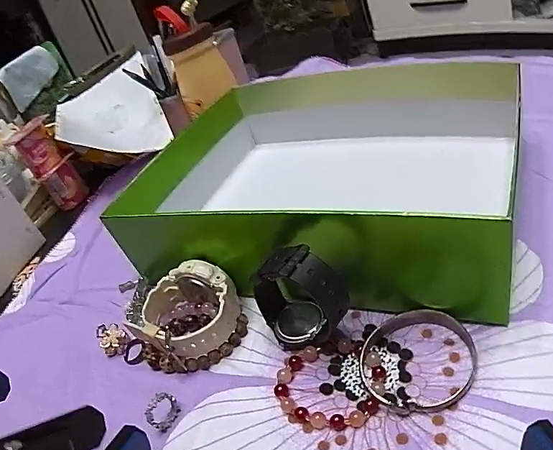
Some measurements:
**How much depth separates the point at (319, 420) from the cream watch at pixel (190, 300)? Round it. Spell it out.**
nine centimetres

**Which is nearer in depth, the green box at pixel (337, 250) or the point at (217, 170)?**
the green box at pixel (337, 250)

**Give me the range from the camera to the point at (171, 328). Round it. Spell it out.**
thirty centimetres

**Is the gap between the camera and the point at (493, 395) smaller than 30 centimetres?**
yes

**between the point at (179, 55) and the point at (402, 355) which is further from camera**
the point at (179, 55)

**Depth to the point at (217, 114), please. Round it. Spell it out.**
forty-two centimetres

**Find the distance between the point at (319, 420) and the green box at pixel (337, 250). Round it. Spell it out.**
nine centimetres

